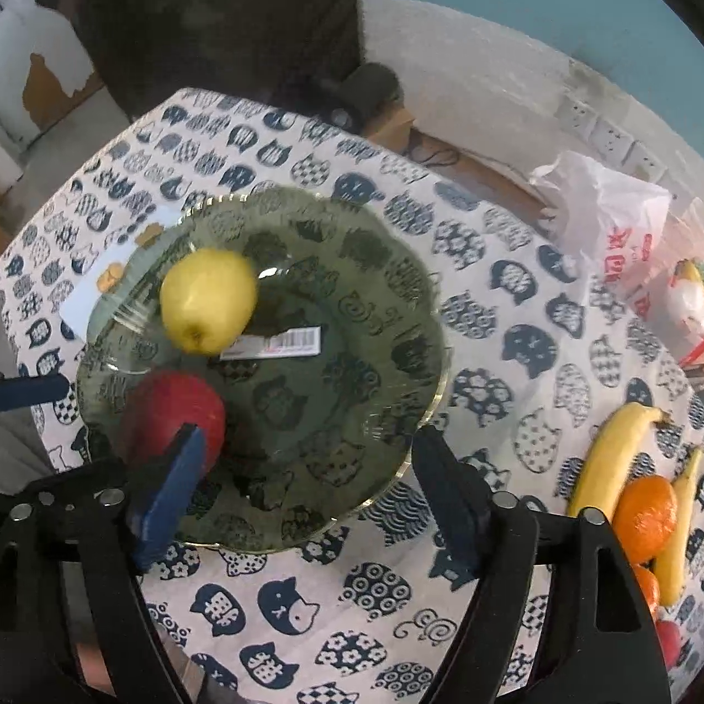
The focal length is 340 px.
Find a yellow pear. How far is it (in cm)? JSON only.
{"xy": [209, 291], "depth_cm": 20.8}
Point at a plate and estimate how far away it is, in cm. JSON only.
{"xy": [319, 430], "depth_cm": 21.4}
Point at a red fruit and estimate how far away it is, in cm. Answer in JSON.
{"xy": [166, 401], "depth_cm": 17.8}
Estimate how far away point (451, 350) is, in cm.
21.1
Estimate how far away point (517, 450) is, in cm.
16.9
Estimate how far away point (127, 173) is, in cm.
35.2
